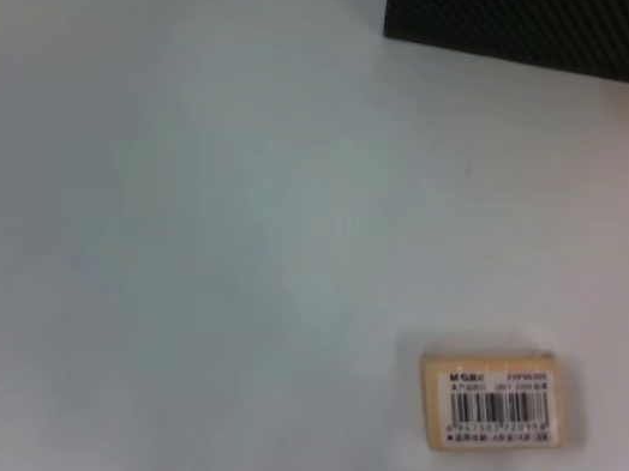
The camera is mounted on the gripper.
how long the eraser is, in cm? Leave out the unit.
3.2
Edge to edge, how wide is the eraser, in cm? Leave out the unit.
2.2
